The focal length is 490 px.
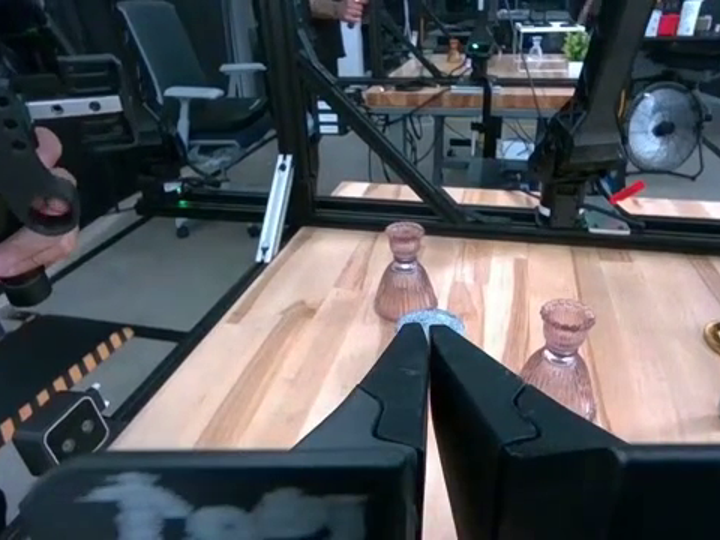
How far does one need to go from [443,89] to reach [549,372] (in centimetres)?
137.9

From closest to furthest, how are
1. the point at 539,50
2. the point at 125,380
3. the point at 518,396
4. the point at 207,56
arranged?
the point at 518,396 → the point at 125,380 → the point at 539,50 → the point at 207,56

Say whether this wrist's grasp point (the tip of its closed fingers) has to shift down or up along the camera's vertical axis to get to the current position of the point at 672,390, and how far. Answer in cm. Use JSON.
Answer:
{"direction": "down", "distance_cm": 8.4}

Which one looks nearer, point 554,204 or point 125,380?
point 554,204

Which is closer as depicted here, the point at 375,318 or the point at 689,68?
the point at 375,318

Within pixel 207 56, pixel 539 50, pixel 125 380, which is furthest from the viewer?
pixel 207 56

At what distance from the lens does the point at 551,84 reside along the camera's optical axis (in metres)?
1.516

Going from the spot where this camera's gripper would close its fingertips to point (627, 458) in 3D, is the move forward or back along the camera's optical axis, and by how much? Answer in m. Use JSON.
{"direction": "back", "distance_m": 0.072}

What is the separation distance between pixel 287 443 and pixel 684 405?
1.049ft

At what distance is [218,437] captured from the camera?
0.386 m

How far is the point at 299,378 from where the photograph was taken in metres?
0.440

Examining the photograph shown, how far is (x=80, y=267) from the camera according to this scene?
2.508 metres

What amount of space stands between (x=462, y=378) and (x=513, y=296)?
476mm

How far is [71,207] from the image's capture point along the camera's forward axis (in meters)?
0.260

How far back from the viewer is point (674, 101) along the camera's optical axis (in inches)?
114.17

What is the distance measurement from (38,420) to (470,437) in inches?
14.14

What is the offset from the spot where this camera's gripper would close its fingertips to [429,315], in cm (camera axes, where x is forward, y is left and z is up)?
(33.4, -4.7, -2.3)

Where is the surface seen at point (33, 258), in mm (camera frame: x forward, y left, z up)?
(268, 173, 6)

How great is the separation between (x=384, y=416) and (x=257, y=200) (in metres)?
0.734

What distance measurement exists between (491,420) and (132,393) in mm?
436

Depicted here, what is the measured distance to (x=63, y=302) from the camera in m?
2.238

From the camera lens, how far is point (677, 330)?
46.0 centimetres

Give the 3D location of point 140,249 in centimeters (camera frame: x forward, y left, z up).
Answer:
(265.5, 116.0, 10.8)

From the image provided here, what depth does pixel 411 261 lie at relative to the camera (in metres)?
0.497

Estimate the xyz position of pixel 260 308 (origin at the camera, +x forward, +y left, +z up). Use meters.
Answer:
(0.540, 0.107, -0.041)

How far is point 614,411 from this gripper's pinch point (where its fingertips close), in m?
0.344

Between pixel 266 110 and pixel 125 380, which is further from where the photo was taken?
pixel 266 110
